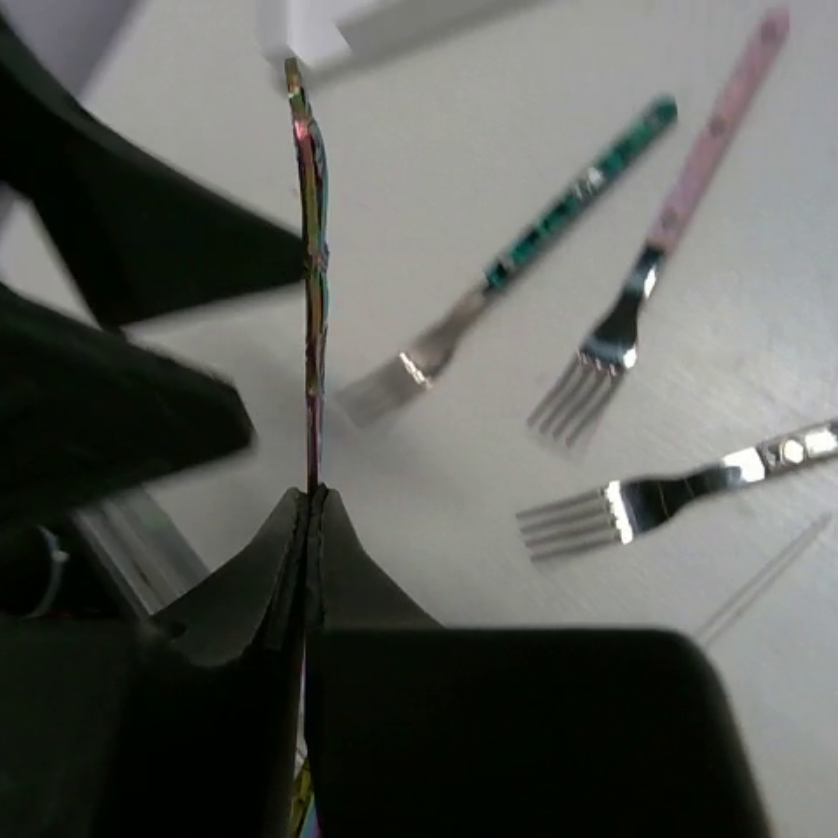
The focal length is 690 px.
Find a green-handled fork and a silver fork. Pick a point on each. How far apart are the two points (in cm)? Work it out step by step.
Green-handled fork: at (414, 370), depth ≈ 36.5 cm
Silver fork: at (624, 510), depth ≈ 30.1 cm
Difference across the image ≈ 10.9 cm
Depth difference = 36.5 - 30.1 = 6.4 cm
Straight-line distance = sqrt(difference across the image^2 + depth difference^2) = sqrt(10.9^2 + 6.4^2) = 12.6 cm
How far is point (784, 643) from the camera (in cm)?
26.5
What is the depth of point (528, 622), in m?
0.314
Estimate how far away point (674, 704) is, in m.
0.032
